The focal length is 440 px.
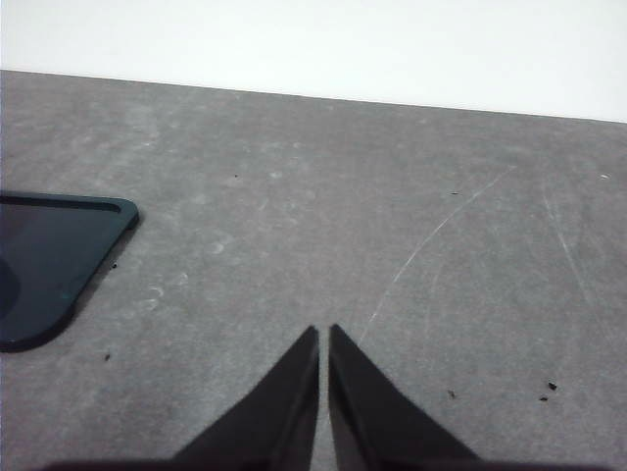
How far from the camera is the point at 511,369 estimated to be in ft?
0.88

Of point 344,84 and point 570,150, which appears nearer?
point 570,150

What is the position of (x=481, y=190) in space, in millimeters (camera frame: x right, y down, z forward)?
(168, -46, 464)

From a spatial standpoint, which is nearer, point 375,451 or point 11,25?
point 375,451

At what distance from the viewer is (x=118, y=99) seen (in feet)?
1.99

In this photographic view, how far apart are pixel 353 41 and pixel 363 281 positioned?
0.44 metres

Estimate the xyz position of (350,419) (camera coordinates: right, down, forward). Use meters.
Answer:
(0.005, 0.035, 0.084)

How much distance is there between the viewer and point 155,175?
436 mm

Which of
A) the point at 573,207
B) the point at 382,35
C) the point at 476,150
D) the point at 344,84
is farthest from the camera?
the point at 344,84

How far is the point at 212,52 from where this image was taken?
659 millimetres

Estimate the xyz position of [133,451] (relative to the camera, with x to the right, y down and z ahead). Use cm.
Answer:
(-8.8, 10.2, 20.7)

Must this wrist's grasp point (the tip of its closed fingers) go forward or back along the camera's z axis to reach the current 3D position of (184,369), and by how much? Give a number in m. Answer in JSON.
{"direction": "forward", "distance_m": 0.125}

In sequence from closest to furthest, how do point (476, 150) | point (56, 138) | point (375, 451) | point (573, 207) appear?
point (375, 451), point (573, 207), point (56, 138), point (476, 150)

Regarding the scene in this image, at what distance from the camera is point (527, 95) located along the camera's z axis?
2.178 ft

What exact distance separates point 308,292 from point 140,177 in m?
0.23

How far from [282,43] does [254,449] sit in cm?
65.8

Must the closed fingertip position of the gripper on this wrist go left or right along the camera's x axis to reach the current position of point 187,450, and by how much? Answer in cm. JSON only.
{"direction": "left", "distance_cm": 2.2}

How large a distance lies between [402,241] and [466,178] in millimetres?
163

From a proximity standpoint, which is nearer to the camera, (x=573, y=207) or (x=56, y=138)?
(x=573, y=207)

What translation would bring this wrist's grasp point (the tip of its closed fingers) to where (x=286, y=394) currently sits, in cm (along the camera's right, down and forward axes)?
(-0.8, 0.1, -3.9)

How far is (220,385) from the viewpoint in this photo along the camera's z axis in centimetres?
24.2

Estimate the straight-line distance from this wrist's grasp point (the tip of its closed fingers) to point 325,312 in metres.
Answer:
0.17

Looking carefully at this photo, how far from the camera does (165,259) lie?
32.7cm

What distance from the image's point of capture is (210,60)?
66.5 cm

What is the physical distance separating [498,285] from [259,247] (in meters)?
0.19

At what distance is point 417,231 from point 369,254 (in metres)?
0.06

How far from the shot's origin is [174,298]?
0.29 meters
